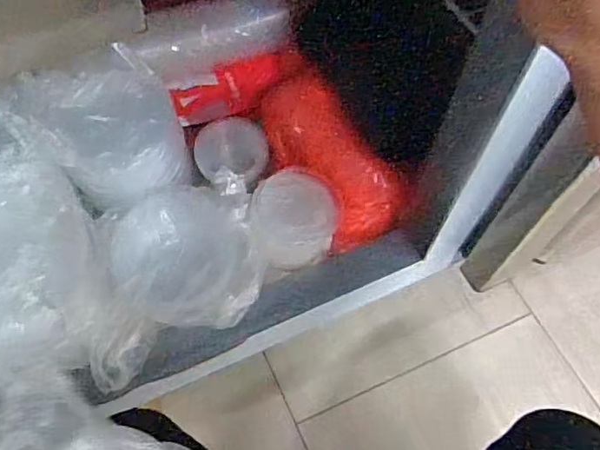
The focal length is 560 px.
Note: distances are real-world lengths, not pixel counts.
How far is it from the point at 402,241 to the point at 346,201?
3.56 inches

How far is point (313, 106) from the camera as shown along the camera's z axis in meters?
0.76

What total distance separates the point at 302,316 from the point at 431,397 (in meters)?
0.29

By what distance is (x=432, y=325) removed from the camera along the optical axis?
0.98 m

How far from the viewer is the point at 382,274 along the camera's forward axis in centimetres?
74.1

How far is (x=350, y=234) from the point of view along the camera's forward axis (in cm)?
72.6

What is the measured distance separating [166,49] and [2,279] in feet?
1.43

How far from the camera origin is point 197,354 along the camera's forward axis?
65.5 cm

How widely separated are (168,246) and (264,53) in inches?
13.40

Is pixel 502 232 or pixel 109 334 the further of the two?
pixel 502 232

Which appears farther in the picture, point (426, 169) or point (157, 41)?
point (157, 41)

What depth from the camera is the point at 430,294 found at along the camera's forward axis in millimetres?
977

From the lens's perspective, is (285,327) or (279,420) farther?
(279,420)

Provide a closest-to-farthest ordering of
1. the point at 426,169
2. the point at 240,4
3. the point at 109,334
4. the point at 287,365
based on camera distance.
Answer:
the point at 109,334, the point at 426,169, the point at 240,4, the point at 287,365

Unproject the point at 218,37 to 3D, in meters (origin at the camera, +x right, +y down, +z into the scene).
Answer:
(-0.120, -0.276, 0.821)

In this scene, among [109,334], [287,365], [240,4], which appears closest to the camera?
[109,334]

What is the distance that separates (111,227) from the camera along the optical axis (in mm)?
662

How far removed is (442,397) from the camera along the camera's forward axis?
2.874ft

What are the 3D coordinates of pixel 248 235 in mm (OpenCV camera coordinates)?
(-61, 13, 661)

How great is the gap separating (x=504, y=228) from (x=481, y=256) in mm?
54

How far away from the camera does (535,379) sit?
2.858 ft

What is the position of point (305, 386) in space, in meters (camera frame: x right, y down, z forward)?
(0.008, 0.259, 0.903)

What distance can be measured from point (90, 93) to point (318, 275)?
1.157 feet
